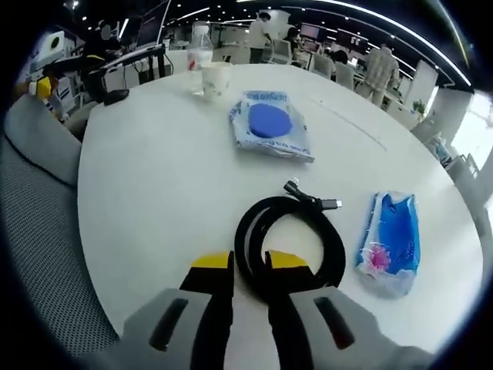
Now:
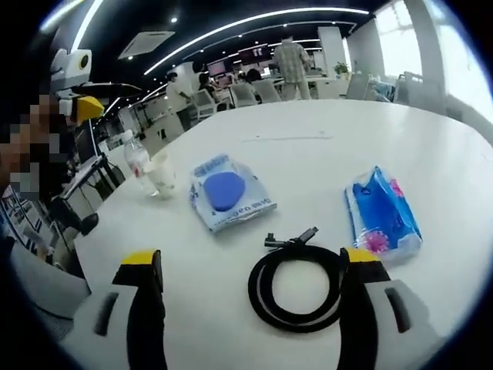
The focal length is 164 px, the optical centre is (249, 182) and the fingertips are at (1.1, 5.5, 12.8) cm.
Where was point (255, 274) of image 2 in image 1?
[257, 209]
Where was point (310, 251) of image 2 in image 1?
[322, 221]
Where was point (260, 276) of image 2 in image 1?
[261, 214]
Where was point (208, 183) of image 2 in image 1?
[256, 107]
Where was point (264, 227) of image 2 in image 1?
[291, 172]
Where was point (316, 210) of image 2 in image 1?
[345, 191]
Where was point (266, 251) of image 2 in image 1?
[283, 193]
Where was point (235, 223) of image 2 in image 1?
[265, 151]
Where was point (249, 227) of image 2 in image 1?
[275, 164]
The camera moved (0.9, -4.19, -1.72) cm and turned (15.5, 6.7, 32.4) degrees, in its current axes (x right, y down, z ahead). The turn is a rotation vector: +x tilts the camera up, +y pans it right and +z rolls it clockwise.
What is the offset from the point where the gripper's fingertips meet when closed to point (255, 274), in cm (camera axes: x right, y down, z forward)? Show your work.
In image 1: (257, 209)
Lens distortion: too large to triangulate
Depth by eye ≈ 15.7 cm
Right of the camera ≈ 0.6 cm
Down from the camera ≈ 10.1 cm
Offset = (right, down, depth) − fingertips = (0.6, 10.1, 15.7) − (1.1, 5.5, 12.8) = (-0.5, 4.6, 2.9) cm
Would closing now pinch that exact spot? no
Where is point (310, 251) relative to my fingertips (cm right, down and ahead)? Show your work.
In image 1: (322, 221)
Lens distortion: too large to triangulate
Depth by eye ≈ 16.5 cm
Right of the camera ≈ 6.9 cm
Down from the camera ≈ 7.9 cm
Offset = (right, down, depth) − fingertips = (6.9, 7.9, 16.5) − (1.1, 5.5, 12.8) = (5.8, 2.4, 3.7) cm
Would closing now pinch that exact spot? no
